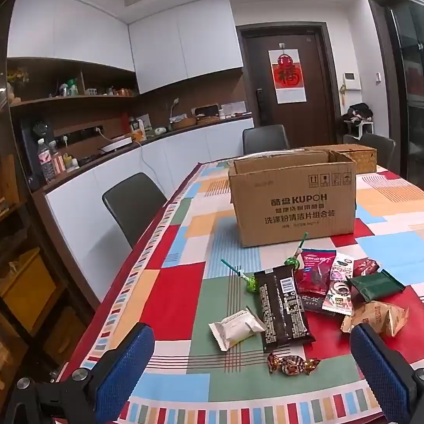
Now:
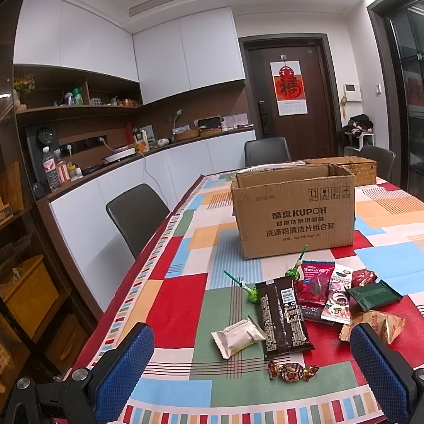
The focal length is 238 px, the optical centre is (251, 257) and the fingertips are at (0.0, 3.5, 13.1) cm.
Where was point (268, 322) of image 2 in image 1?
[268, 313]
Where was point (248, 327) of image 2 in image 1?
[246, 318]
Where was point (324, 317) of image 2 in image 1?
[325, 308]
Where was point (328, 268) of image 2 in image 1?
[329, 257]
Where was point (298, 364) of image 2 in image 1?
[298, 356]
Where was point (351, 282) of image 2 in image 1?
[352, 272]
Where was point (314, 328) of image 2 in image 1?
[314, 319]
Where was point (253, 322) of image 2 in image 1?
[251, 313]
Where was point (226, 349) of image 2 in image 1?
[224, 341]
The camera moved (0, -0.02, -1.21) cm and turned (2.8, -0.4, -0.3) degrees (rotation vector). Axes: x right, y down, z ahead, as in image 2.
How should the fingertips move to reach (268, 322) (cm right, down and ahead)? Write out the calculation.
In image 1: (268, 313)
Lens distortion: small
Corrected for the turn = (268, 313) rotated by (-2.8, 0.4, 0.3) degrees = (270, 326)
Shift in y = 326 - 322 = 4 px, too small to triangulate
Depth ≈ 30.7 cm
Right of the camera ≈ 2.3 cm
Down from the camera ≈ 8.7 cm
Offset = (right, down, depth) - fingertips = (2.3, 8.7, 30.7) - (0.0, 3.5, 13.1) = (2.3, 5.2, 17.6) cm
Between the fingers? no
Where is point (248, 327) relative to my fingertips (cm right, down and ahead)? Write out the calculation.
In image 1: (246, 318)
Lens distortion: small
Corrected for the turn = (246, 318) rotated by (-2.8, 0.4, 0.3) degrees = (247, 331)
Shift in y = 331 - 327 = 4 px, too small to triangulate
Depth ≈ 29.8 cm
Right of the camera ≈ -0.5 cm
Down from the camera ≈ 9.1 cm
Offset = (right, down, depth) - fingertips = (-0.5, 9.1, 29.8) - (0.0, 3.5, 13.1) = (-0.5, 5.6, 16.7) cm
Between the fingers? no
